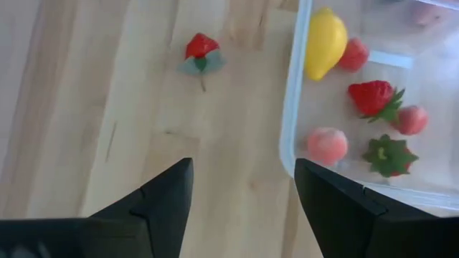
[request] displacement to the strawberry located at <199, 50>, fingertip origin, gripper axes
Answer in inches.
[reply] left by 1.4 inches / up by 1.9 inches / forward by 4.4 inches
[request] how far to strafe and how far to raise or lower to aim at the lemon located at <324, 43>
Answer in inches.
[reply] right by 2.7 inches / up by 2.2 inches
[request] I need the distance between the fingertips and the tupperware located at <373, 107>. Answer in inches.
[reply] 6.4 inches
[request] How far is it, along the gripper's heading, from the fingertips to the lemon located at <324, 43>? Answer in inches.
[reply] 4.4 inches
